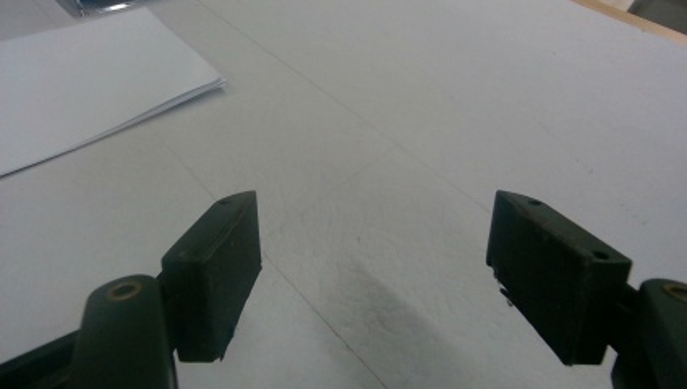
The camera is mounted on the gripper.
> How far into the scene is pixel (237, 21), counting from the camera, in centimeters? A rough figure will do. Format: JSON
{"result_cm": 25}
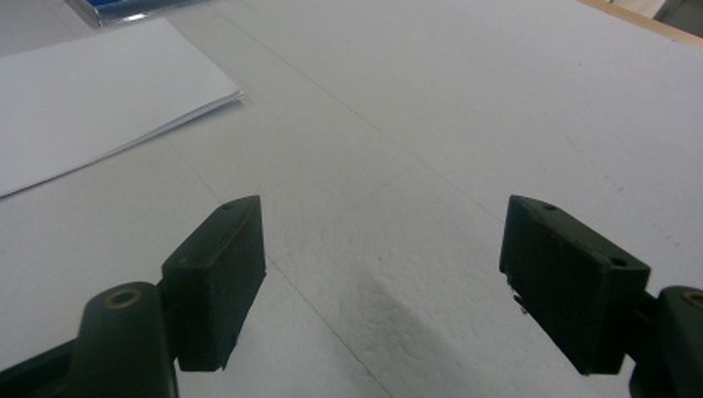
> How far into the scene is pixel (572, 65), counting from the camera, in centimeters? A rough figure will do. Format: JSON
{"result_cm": 27}
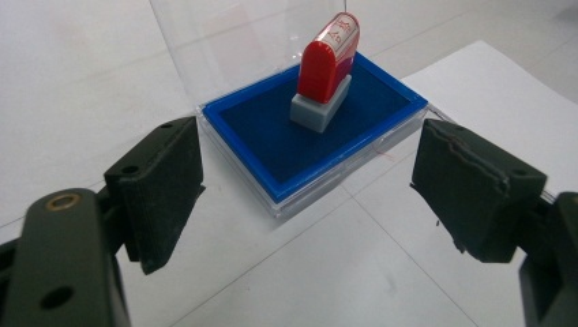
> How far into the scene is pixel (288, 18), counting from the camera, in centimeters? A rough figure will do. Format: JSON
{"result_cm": 29}
